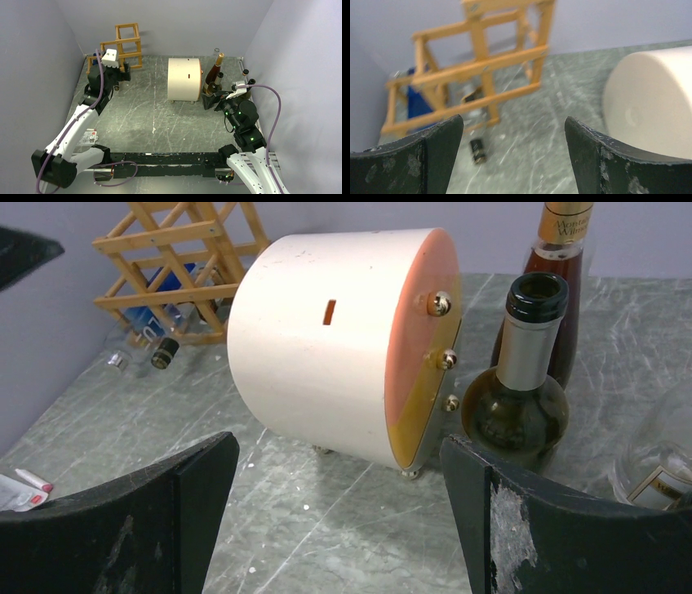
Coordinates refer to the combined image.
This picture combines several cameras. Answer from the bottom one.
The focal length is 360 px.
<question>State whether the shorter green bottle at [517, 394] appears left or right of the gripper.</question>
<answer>Right, I think.</answer>
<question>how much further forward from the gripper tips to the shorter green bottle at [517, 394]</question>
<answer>About 6.8cm, forward only.</answer>
